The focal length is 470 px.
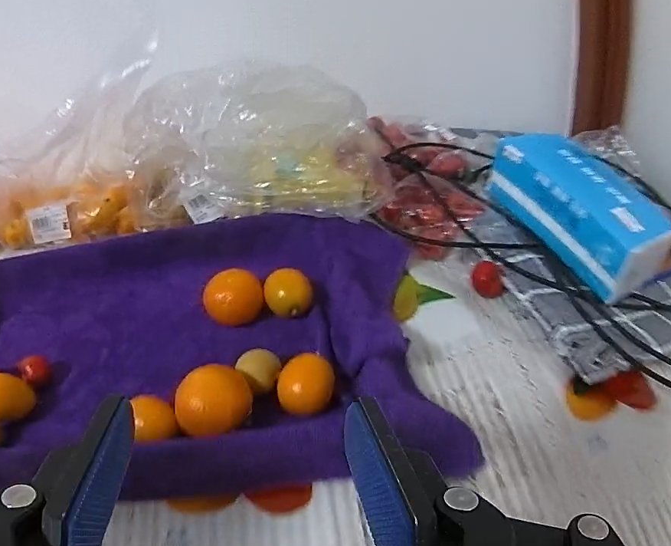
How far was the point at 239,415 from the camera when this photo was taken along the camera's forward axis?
0.238m

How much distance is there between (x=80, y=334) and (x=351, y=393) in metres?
0.208

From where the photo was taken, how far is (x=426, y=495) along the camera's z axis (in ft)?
0.260

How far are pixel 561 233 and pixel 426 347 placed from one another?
146mm

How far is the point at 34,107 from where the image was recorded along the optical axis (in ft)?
0.843

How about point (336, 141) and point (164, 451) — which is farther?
point (336, 141)

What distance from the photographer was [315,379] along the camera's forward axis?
257mm

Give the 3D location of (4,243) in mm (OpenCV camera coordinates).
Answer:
(-347, -34, 410)

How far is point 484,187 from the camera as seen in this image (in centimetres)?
41.8

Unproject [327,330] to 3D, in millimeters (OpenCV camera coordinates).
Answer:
(-5, 38, 312)

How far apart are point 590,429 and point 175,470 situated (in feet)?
0.795

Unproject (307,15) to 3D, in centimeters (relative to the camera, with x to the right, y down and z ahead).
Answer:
(-1.9, -27.5, 45.3)

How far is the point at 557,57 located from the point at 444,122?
0.189 m

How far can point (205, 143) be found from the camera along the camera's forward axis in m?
0.249

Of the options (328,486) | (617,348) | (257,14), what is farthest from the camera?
(257,14)

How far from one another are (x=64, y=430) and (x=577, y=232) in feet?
1.264

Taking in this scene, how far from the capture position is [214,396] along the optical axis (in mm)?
236

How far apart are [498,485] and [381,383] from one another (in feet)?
0.295

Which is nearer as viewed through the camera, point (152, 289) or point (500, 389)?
point (500, 389)

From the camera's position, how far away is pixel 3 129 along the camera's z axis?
231 millimetres

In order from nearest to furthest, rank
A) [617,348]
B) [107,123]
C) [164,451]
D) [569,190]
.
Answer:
[164,451]
[617,348]
[569,190]
[107,123]

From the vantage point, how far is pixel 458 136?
484 millimetres

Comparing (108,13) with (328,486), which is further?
(108,13)
